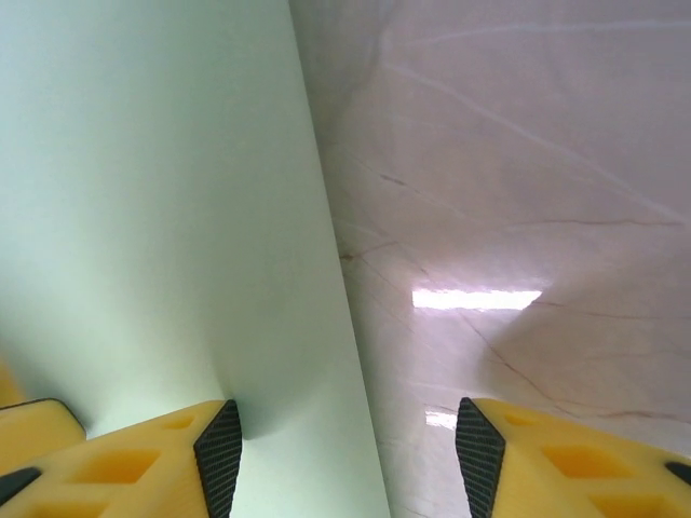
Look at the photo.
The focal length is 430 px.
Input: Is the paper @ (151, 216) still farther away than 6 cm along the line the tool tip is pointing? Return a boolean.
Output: False
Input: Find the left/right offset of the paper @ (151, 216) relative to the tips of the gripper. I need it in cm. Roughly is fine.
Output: Left by 5 cm.
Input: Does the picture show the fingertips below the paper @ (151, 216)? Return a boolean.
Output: True.
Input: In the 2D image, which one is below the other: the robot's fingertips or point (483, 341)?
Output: The robot's fingertips.
